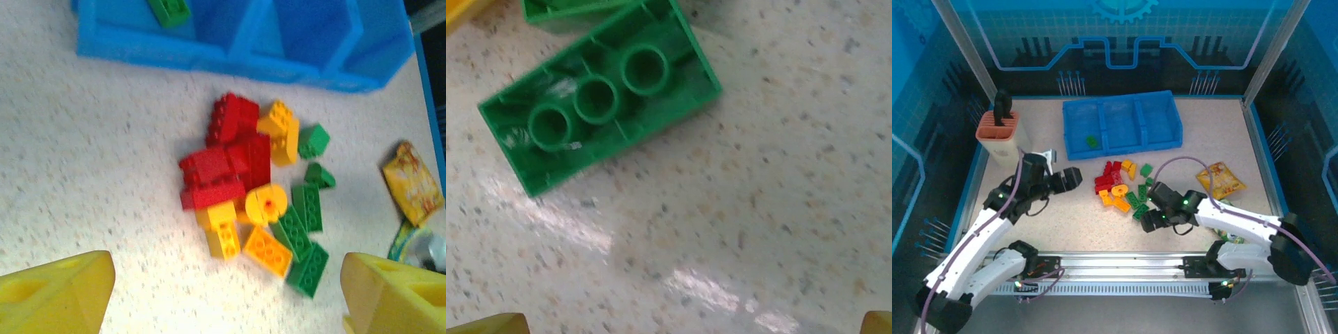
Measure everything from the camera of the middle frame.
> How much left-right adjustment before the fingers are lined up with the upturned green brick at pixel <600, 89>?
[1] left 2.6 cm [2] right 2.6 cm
1
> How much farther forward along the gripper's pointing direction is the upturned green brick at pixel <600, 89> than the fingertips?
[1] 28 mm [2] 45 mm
2
